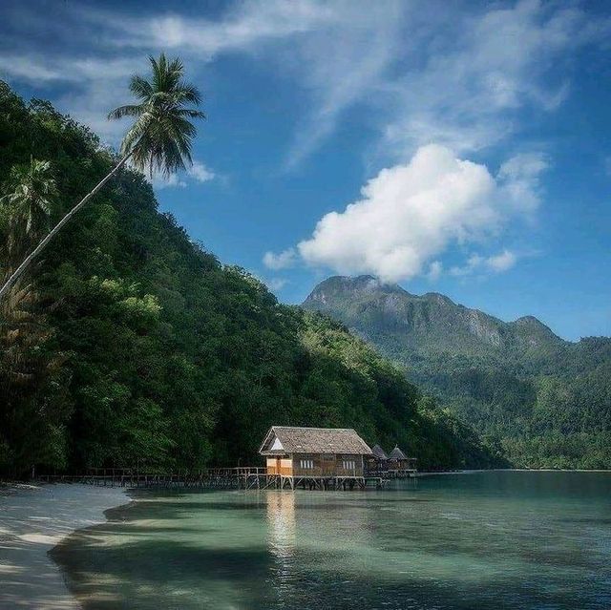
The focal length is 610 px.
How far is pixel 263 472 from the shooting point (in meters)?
59.8

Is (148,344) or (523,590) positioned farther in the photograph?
(148,344)

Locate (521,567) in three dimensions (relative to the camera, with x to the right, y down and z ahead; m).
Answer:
(5.81, 7.06, 16.47)

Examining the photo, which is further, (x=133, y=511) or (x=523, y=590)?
(x=133, y=511)

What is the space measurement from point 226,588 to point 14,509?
13043mm

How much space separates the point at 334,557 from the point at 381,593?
4.46 m

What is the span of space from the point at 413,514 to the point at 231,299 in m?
50.1

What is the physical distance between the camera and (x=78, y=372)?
41844 mm

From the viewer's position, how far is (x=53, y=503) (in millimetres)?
26828

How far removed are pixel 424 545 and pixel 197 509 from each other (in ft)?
47.1

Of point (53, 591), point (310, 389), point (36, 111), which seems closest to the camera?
point (53, 591)

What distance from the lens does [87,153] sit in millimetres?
68875

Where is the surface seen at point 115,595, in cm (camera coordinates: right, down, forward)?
(-380, 582, 1229)

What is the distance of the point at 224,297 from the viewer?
77188 millimetres

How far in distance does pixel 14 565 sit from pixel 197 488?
36463 millimetres

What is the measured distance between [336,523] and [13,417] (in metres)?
15.9

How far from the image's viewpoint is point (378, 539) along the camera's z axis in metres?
21.1

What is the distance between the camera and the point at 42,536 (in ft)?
59.3

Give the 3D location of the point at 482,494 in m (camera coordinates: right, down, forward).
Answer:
(15.18, 16.20, 52.50)

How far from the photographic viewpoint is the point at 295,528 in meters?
24.2

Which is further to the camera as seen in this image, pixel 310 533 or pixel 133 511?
pixel 133 511

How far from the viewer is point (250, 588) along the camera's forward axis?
13312mm

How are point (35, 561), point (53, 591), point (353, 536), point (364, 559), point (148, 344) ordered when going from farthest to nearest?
1. point (148, 344)
2. point (353, 536)
3. point (364, 559)
4. point (35, 561)
5. point (53, 591)
